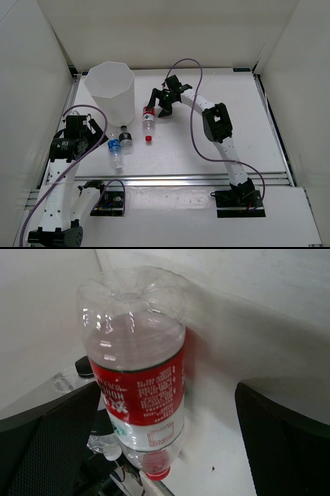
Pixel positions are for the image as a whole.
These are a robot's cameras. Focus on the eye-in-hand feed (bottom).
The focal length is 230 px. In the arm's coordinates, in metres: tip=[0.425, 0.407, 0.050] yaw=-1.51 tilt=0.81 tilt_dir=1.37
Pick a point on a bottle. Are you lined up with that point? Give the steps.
Bottle: at (139, 385)
Where the gripper would land, going straight down: (166, 385)
Error right in the image ≈ -0.001 m
Error up in the image ≈ 0.013 m
Image right, in the arm's axes = (cos(yaw), sin(yaw)) = (cos(-1.51), sin(-1.51)) = (0.061, -0.998)
Image up, in the arm's axes = (-sin(yaw), cos(yaw)) = (0.998, 0.061)
Move = error right · image right + error up · image up = -0.001 · (0.061, -0.998) + 0.013 · (0.998, 0.061) = (0.013, 0.002) m
New position = tip + move = (0.425, 0.407) + (0.013, 0.002) = (0.438, 0.409) m
Length of the move = √(0.013² + 0.002²) = 0.013 m
Lined up (within 0.02 m)? 0.013 < 0.02, so yes
